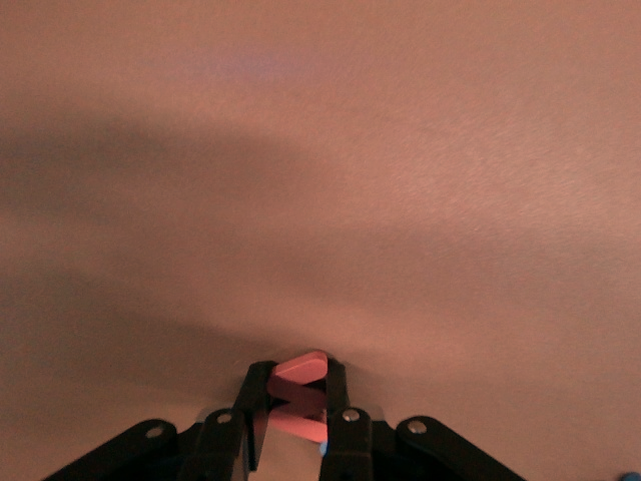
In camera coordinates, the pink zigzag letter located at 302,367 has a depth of fifteen centimetres.
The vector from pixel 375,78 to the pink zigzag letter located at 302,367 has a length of eleven centimetres.
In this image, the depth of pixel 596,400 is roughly sixteen centimetres.
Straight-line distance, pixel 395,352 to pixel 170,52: fourteen centimetres.
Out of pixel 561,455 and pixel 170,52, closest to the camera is pixel 170,52.
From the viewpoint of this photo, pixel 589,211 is fifteen centimetres away.
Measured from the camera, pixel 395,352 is sixteen centimetres away.
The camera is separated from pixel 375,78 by fourteen centimetres.
